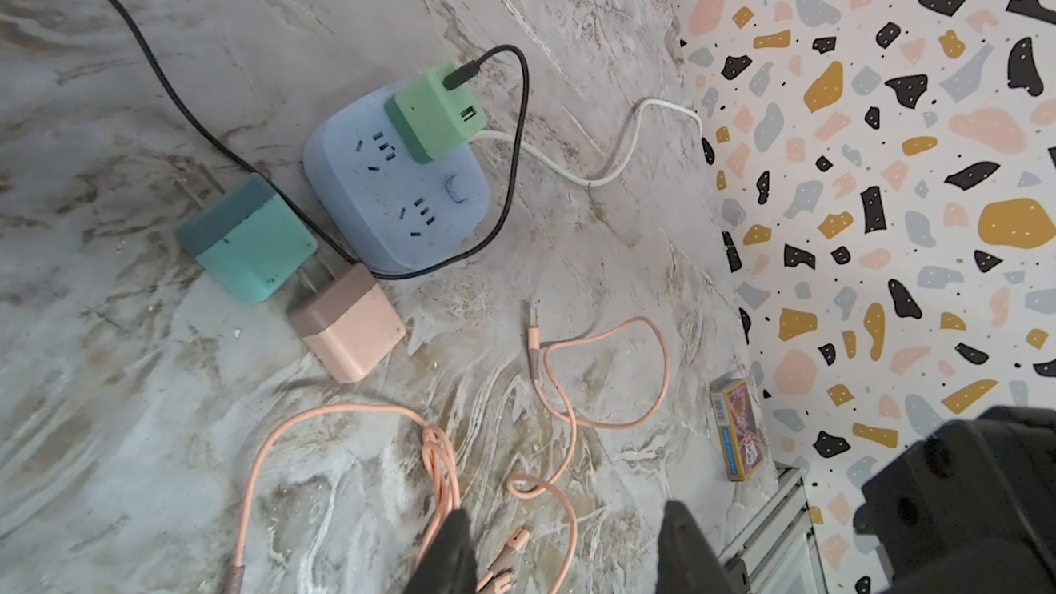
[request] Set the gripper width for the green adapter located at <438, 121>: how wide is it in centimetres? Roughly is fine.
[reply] 5 cm
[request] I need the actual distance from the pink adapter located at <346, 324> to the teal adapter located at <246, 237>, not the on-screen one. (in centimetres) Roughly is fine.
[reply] 6 cm
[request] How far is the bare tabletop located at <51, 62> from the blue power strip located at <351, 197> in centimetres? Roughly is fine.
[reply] 13 cm
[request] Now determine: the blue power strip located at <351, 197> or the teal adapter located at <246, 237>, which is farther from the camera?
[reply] the blue power strip
